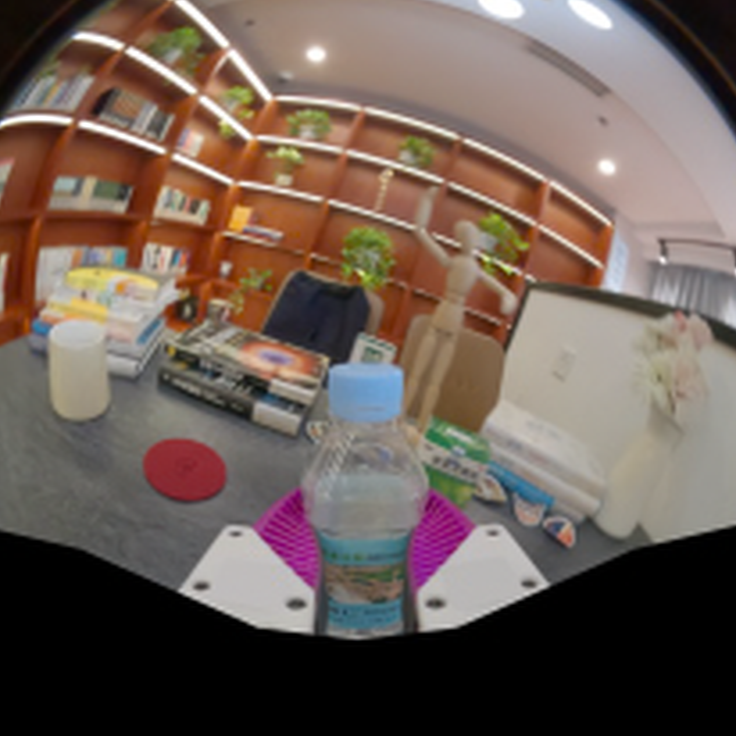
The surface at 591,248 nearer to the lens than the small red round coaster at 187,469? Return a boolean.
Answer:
false
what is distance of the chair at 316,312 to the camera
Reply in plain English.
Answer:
99.6 cm or so.
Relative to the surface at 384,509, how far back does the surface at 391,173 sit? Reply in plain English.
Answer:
About 187.1 cm further away.
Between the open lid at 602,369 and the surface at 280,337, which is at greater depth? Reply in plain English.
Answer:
My answer is the surface at 280,337.
